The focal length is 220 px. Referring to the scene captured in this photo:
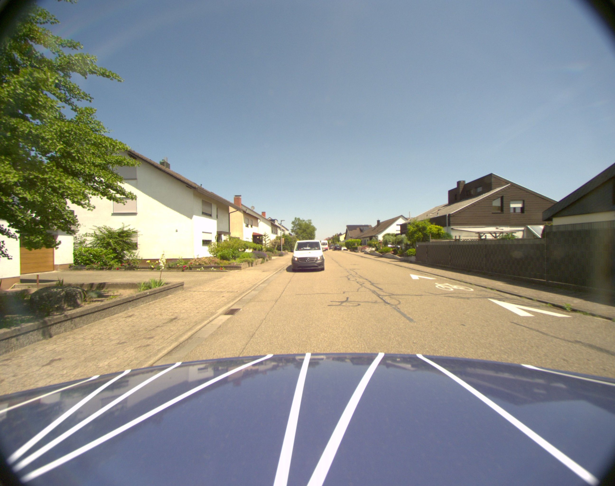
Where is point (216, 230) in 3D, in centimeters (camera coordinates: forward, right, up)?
(2097, -892, 142)

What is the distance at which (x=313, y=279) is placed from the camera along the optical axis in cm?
975

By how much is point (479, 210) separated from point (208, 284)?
894 inches

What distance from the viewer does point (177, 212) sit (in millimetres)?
17692

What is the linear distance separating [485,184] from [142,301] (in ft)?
92.7

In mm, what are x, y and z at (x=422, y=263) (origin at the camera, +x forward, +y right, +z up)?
(14623, 7704, -1241)

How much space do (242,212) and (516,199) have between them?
98.4ft

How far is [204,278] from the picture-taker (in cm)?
1073

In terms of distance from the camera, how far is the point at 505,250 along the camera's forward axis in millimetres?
8660

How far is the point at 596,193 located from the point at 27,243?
20.9m

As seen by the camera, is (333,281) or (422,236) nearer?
(333,281)

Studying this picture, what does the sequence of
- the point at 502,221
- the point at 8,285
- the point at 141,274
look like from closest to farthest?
the point at 8,285, the point at 141,274, the point at 502,221

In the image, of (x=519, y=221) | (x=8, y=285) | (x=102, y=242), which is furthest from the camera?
(x=519, y=221)

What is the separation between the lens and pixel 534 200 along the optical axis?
67.9 feet

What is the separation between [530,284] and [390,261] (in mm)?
9774

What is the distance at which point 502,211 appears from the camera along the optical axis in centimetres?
1946

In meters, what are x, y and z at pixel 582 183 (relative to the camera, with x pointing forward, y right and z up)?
(11.33, 14.38, 3.26)

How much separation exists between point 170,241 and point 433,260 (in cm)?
1908

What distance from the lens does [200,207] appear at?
17912 mm

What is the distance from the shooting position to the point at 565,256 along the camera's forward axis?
6.54m

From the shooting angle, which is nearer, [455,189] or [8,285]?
[8,285]

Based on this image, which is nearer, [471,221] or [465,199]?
[471,221]

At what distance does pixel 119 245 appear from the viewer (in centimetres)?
1504
